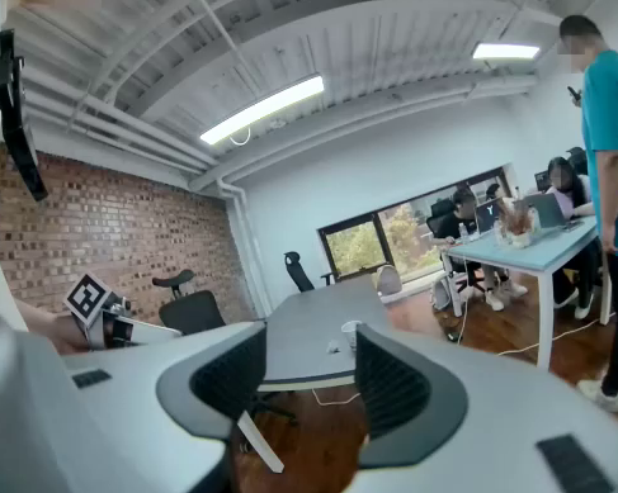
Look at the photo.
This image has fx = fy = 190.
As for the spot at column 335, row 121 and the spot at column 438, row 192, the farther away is the spot at column 438, row 192.
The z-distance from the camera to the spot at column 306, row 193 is 2.84 metres.
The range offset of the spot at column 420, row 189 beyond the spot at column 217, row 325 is 1.14 metres.
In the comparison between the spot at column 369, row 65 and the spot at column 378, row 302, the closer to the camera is the spot at column 378, row 302.
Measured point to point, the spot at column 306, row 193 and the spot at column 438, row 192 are 2.11 metres apart.
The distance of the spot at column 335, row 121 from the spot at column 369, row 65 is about 0.89 metres.
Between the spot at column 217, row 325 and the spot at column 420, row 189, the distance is 3.06 metres.
